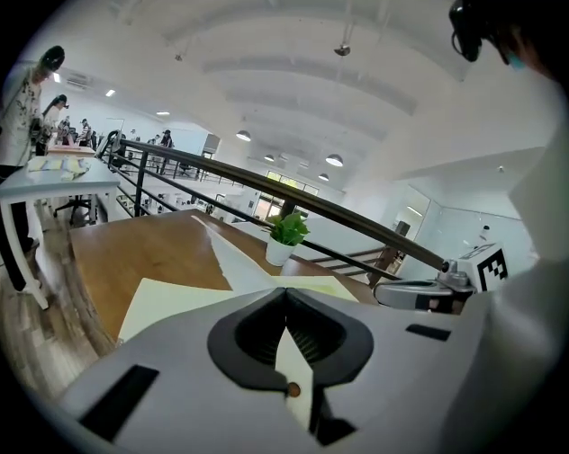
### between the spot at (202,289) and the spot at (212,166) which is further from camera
the spot at (212,166)

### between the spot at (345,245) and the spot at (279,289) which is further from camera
the spot at (345,245)

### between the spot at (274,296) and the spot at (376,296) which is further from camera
the spot at (376,296)

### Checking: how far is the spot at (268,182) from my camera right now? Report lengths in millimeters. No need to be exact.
630 millimetres

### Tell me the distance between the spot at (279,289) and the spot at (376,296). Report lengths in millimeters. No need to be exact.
154 millimetres

